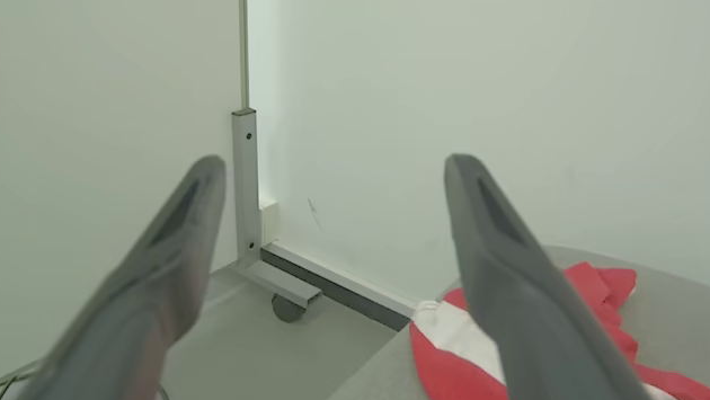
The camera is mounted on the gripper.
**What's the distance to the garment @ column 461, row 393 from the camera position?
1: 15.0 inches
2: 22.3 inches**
1

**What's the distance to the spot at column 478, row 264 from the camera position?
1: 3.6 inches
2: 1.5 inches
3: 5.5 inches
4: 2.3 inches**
1

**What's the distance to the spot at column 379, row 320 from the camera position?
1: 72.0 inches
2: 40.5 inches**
2

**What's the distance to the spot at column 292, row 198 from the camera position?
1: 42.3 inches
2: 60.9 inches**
1

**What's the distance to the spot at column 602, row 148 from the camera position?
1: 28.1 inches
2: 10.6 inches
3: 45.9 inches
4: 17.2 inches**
1

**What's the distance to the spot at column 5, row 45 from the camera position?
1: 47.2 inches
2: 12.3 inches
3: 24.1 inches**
3

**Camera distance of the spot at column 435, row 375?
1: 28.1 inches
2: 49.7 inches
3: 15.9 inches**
3

